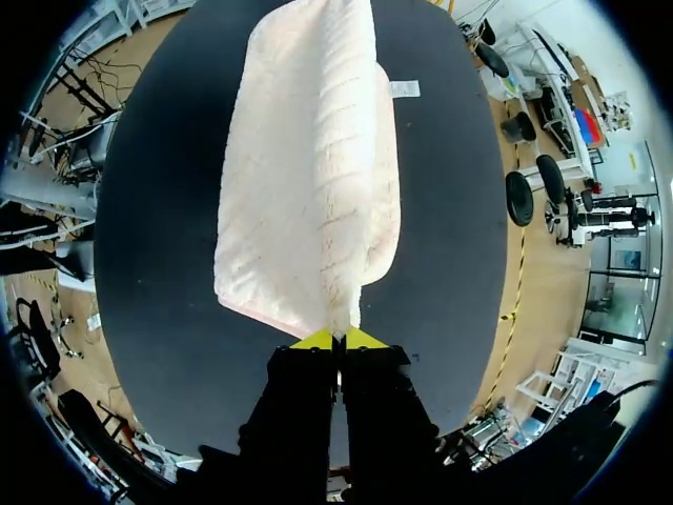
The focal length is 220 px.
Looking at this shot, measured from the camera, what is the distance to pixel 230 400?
0.728ft

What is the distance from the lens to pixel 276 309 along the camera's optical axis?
0.19 metres

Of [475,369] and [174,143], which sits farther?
[475,369]

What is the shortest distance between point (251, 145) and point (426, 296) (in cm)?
27.9

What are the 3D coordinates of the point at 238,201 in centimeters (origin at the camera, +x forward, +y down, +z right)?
(19.8, -4.8, -10.2)

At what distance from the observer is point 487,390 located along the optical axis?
131.9 centimetres

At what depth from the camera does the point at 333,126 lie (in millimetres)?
118

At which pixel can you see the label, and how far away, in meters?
[405,88], 0.265 meters

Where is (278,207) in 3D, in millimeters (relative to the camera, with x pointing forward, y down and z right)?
(190, -38, -57)

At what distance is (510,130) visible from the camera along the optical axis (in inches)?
46.67

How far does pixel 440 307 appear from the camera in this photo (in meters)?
0.29

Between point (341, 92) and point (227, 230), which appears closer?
point (341, 92)

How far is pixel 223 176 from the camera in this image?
21.6 cm

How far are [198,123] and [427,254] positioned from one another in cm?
34.9

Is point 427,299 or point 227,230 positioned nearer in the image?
point 227,230

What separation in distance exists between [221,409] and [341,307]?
0.932 ft

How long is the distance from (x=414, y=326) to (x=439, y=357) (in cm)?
8.2

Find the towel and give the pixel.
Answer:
(306, 179)

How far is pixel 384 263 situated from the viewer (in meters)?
0.25
